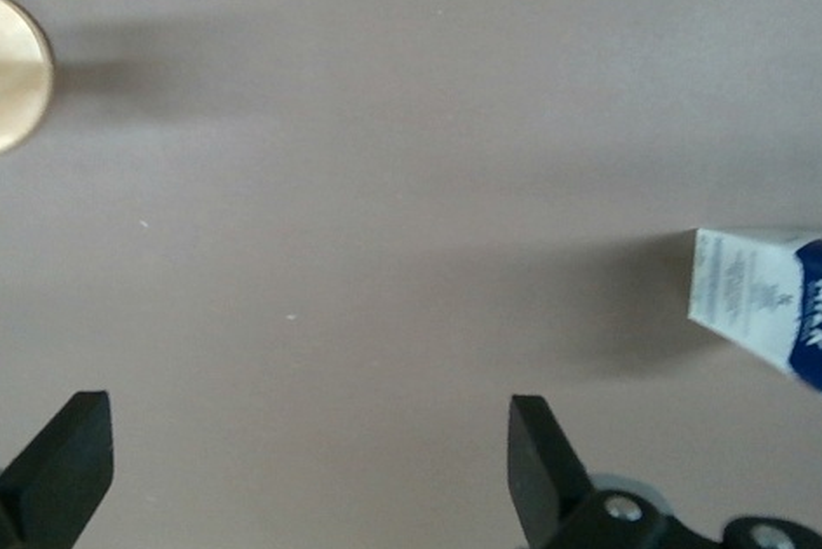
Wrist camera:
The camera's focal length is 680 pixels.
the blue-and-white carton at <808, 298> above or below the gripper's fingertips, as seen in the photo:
above
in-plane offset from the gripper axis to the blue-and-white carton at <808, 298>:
281 mm to the right / 29 mm down
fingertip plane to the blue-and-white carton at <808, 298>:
231 mm
